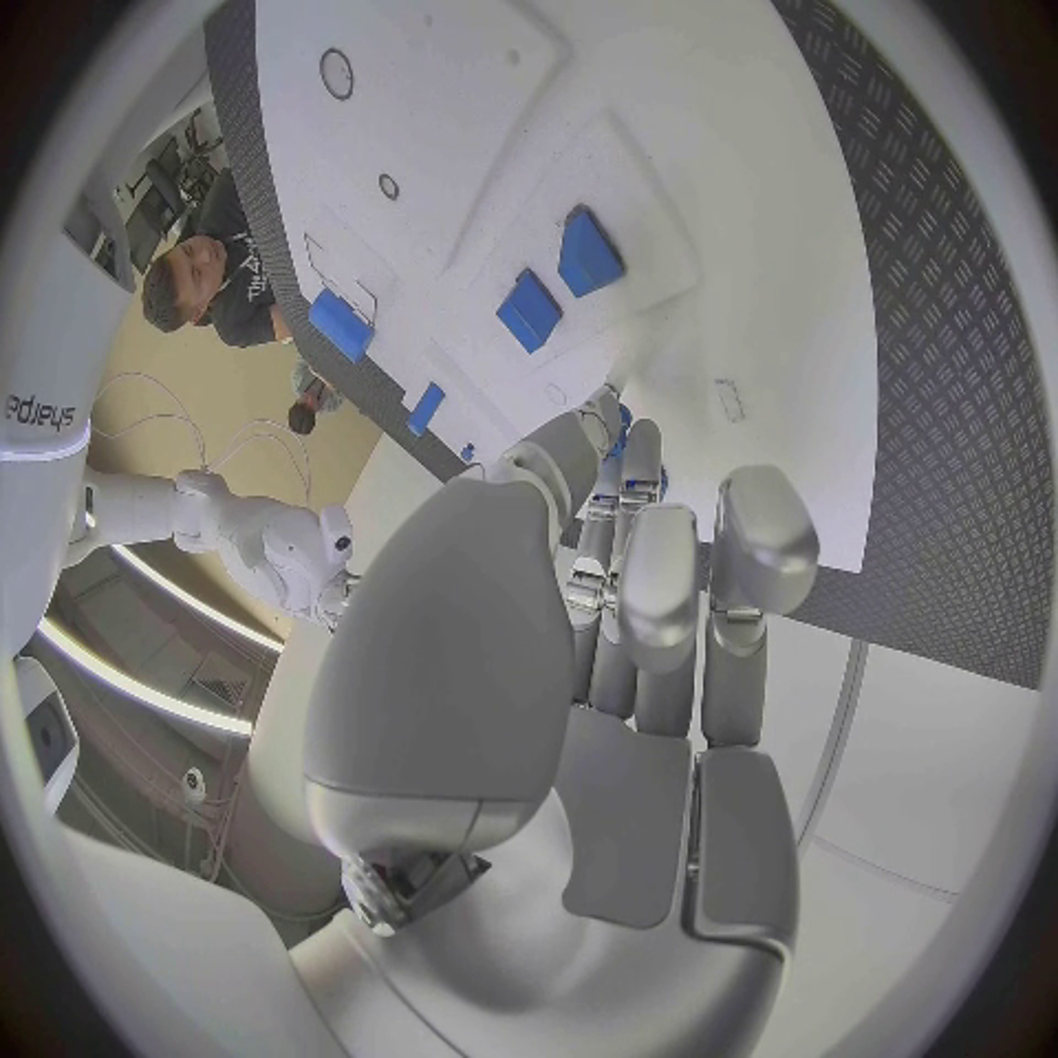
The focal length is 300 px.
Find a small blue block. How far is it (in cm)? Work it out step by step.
Pixel: (530, 314)
Endpoints: (511, 290), (548, 334)
Apparent span = √((548 − 511)² + (334 − 290)²) = 57 px
Actual span ≈ 2.0 cm
Depth = focal length × actual span ÷ apparent span = 300 × 2.0 ÷ 57 = 10.5 cm
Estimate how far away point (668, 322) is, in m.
0.097
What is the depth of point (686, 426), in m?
0.135
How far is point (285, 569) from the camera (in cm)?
26.4
